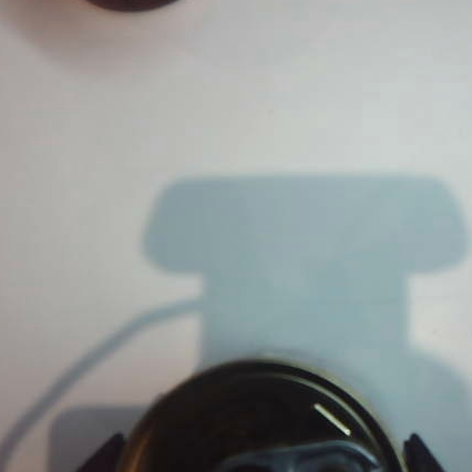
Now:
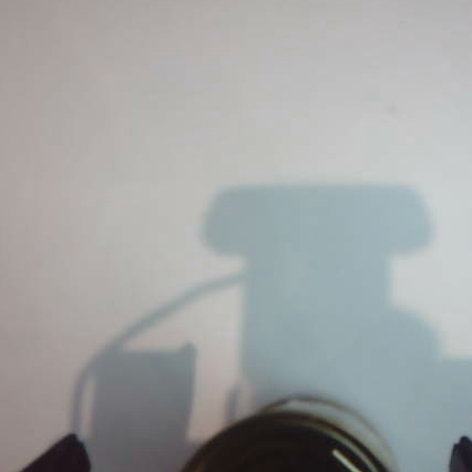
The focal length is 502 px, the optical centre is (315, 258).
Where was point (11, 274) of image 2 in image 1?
out of view
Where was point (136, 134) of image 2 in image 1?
out of view
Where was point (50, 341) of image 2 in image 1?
out of view
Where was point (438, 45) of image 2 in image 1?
out of view
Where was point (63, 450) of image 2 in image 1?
on the gripper
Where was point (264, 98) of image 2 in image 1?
out of view
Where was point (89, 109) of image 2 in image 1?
out of view
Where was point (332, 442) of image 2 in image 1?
moved
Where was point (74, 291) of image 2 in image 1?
out of view
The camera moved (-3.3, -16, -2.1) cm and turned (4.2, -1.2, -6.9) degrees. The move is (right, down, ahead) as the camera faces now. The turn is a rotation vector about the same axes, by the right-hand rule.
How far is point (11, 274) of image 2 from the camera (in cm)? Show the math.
Same point in image 1: out of view, so can't triangulate
Depth ≈ 19.7 cm
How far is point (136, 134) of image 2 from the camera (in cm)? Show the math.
Same point in image 1: out of view, so can't triangulate
Depth ≈ 20.4 cm
